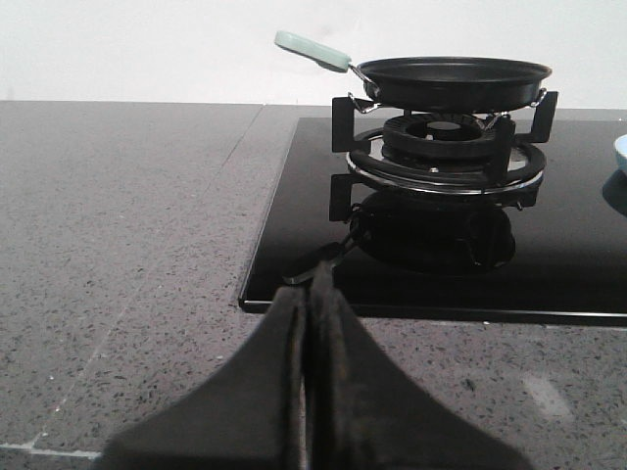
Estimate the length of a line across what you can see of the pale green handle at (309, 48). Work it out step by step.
Actual span: about 6.2 cm
Endpoints: (276, 34), (348, 65)
Apparent span = sqrt((348 - 276)^2 + (65 - 34)^2) = 78 px
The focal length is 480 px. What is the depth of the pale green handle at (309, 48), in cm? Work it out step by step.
Distance from the camera = focal length * actual span / apparent span = 480 * 6.2 / 78 = 38.2 cm
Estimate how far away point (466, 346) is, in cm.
22.9
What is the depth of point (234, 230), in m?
0.34
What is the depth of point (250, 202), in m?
0.38
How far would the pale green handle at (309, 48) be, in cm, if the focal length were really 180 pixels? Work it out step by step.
Distance from the camera = focal length * actual span / apparent span = 180 * 6.2 / 78 = 14.3 cm
